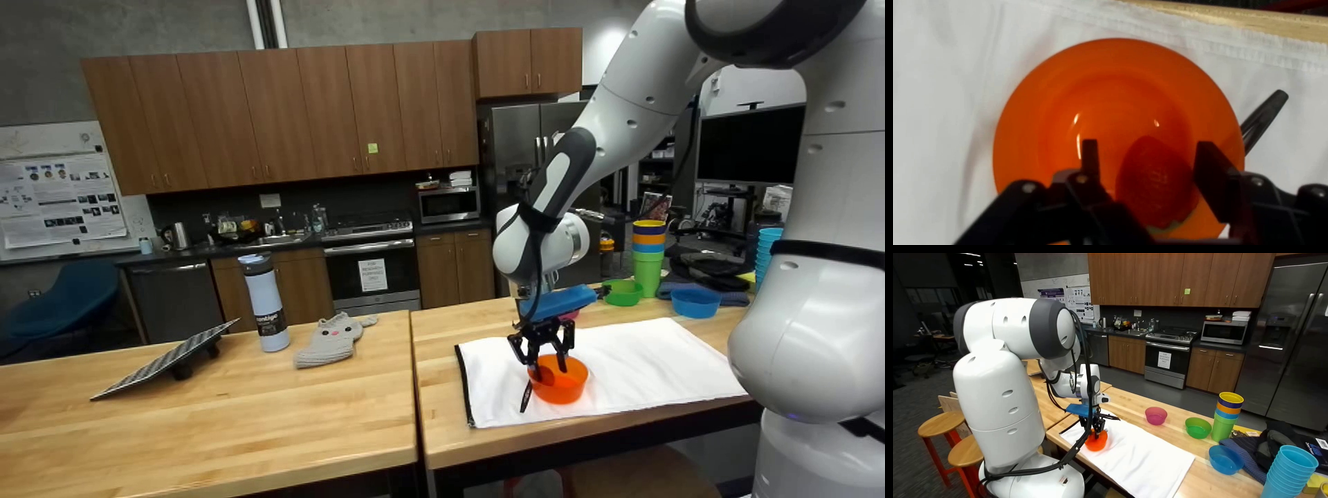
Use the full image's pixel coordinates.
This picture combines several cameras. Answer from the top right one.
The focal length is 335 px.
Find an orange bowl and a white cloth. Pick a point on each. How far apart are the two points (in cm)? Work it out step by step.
Orange bowl: pixel (1116, 59), depth: about 17.5 cm
White cloth: pixel (903, 98), depth: about 21.1 cm
Offset in the image plane: about 13.3 cm
Depth offset = 21.1 - 17.5 = 3.6 cm
Straight-line distance = sqrt(offset in the image plane^2 + depth offset^2) = sqrt(13.3^2 + 3.6^2) = 13.8 cm
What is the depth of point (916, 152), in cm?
21.5
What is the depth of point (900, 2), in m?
0.204
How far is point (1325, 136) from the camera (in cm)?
19.4
